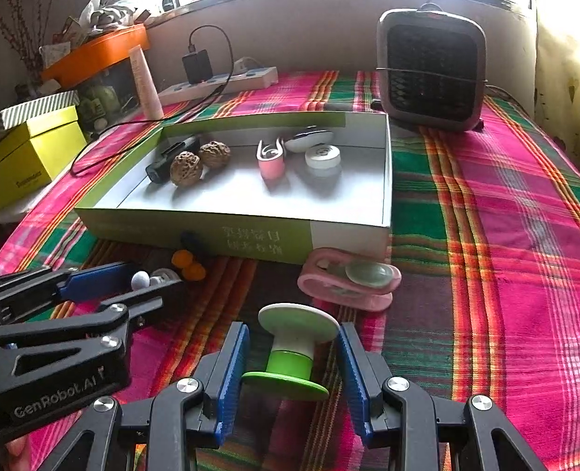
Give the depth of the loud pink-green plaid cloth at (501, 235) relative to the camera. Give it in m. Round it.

0.16 meters.

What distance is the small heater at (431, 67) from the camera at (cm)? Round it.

Estimated at 23 centimeters.

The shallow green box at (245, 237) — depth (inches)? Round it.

Close to 6 inches.

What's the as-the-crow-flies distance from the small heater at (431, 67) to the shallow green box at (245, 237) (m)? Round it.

Looks like 0.25 meters.

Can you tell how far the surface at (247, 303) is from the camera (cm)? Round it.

Roughly 15 centimeters.

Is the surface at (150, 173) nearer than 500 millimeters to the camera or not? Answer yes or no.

Yes

